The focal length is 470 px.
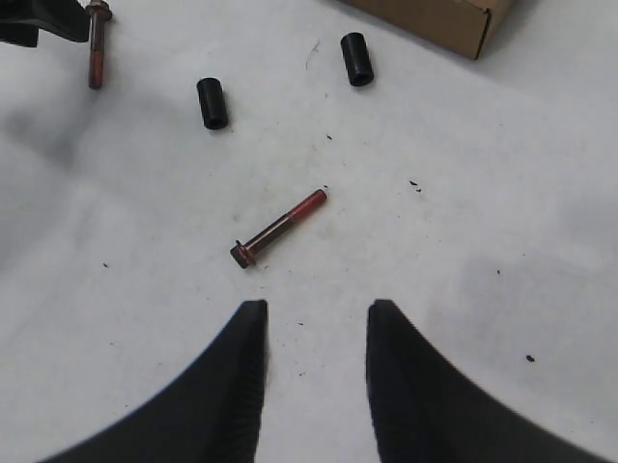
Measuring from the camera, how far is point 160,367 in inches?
12.11

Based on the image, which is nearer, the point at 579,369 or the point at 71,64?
the point at 579,369

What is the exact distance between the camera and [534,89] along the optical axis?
0.334 metres

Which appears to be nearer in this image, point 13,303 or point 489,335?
point 489,335

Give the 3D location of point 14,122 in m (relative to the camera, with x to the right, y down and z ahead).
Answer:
(-0.235, -0.069, 0.376)

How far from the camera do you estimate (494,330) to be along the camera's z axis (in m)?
0.292

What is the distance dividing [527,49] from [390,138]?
11.8cm

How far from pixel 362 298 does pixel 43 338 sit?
0.215 meters

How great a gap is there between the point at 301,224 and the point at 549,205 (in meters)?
0.162

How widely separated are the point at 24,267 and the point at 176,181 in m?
0.122

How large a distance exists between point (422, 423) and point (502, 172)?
0.916ft

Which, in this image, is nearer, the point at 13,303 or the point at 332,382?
the point at 332,382

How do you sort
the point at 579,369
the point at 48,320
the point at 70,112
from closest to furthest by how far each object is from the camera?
the point at 579,369 < the point at 48,320 < the point at 70,112

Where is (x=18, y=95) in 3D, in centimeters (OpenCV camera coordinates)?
(-23.6, -9.2, 38.3)

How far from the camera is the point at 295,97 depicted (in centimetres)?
35.5

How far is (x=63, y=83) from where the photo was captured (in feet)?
1.253

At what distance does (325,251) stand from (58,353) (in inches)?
7.48

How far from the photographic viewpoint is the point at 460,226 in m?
0.313

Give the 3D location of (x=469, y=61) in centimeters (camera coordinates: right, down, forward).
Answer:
(11.3, -10.8, 34.6)

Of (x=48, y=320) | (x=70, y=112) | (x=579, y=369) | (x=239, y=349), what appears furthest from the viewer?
(x=70, y=112)

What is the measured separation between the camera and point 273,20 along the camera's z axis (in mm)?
376

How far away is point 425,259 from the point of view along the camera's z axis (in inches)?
12.15

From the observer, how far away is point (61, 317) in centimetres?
32.5
